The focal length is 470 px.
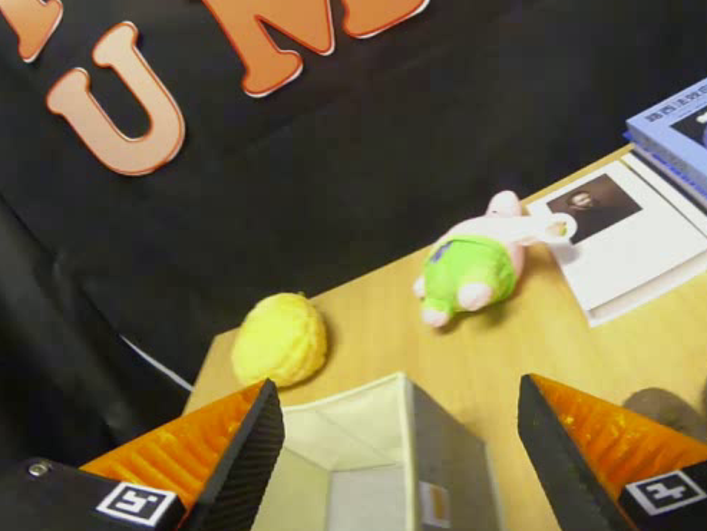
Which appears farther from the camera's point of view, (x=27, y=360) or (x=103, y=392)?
(x=103, y=392)

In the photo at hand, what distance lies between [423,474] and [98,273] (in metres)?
1.037

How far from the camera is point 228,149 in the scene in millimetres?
839

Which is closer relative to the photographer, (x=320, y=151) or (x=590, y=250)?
(x=590, y=250)

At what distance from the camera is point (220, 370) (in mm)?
909

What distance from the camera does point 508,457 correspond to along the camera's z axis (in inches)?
15.87

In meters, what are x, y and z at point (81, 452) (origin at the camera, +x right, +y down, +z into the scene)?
(-0.636, 0.530, 0.882)

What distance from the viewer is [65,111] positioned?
81.5 cm

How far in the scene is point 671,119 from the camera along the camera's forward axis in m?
0.504

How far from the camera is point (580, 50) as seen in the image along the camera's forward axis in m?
0.658

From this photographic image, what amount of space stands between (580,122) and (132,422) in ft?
4.172

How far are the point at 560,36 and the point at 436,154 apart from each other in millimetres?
330

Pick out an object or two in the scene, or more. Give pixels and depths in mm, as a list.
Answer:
- white book (631, 237): 486 mm
- storage box (386, 501): 434 mm
- yellow knitted ball (280, 339): 677 mm

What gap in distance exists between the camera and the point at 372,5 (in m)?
0.648

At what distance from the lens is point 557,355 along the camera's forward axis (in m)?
0.471

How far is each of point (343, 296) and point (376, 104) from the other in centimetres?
39.2

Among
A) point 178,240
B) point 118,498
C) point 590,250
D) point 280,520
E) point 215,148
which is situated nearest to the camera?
point 118,498

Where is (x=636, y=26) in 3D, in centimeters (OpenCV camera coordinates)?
(49.6, -46.4, 61.3)
